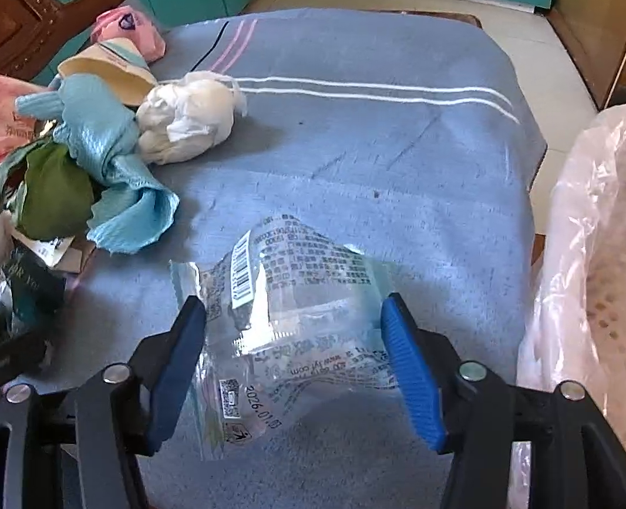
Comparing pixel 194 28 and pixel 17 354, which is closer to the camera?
pixel 17 354

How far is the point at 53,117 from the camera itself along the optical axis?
168 mm

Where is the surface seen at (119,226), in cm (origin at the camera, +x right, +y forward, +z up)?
(-10.1, 17.0, 1.2)

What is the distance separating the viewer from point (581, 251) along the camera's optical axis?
97mm

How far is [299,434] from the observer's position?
0.131 metres

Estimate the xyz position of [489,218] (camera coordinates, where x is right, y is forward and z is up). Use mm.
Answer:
(87, 162, 16)

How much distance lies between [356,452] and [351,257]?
0.076m

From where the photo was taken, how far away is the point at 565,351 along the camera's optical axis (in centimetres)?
8.6

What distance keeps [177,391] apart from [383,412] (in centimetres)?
8.3

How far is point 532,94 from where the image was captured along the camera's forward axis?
2.764 feet

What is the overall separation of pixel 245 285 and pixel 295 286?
0.053 feet

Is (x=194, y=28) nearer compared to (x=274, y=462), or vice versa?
(x=274, y=462)

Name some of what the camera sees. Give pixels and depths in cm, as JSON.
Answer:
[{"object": "blue cloth rag", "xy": [114, 158], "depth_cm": 18.4}, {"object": "barcode", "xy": [241, 270], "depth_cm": 11.5}, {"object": "white paper wad", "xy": [191, 117], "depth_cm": 18.5}]

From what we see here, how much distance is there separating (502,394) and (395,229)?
0.362ft

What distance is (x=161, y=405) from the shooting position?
0.071 m

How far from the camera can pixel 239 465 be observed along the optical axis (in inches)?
4.93

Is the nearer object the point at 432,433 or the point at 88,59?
the point at 432,433

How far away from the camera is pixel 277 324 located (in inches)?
4.02
